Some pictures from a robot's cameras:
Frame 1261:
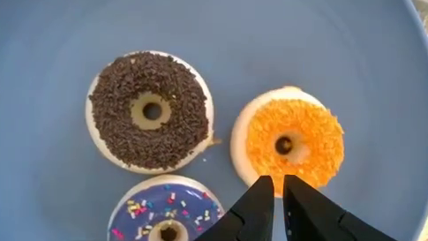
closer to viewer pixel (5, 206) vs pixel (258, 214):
pixel (258, 214)
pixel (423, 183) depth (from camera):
0.121m
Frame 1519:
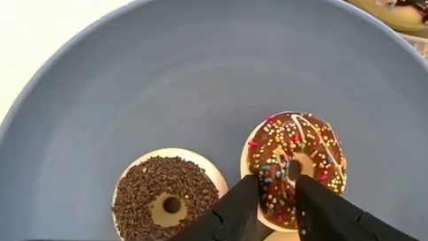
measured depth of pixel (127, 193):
0.113m
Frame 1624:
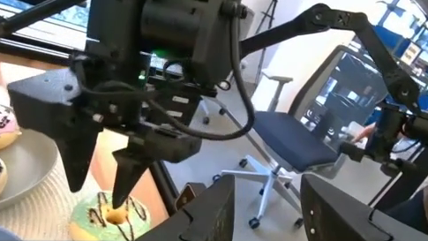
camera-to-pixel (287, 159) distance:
1.340m
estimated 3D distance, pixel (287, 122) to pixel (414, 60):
2.300m
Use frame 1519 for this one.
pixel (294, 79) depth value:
0.124m
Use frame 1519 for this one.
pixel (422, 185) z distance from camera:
0.116m
